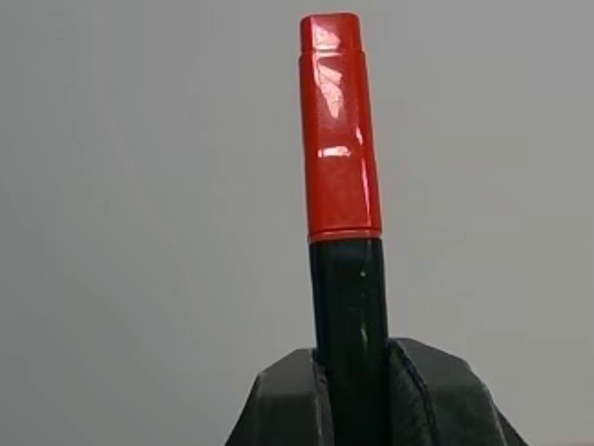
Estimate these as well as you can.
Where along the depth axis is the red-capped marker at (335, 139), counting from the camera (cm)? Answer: 10.3 centimeters
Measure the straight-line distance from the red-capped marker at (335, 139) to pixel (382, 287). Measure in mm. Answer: 22 millimeters
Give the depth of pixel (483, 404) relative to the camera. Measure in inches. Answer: 2.8 inches
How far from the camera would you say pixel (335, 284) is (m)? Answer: 0.096 meters
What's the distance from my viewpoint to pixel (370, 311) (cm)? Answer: 9.3 centimeters
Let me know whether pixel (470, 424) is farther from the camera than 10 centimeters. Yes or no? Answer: no
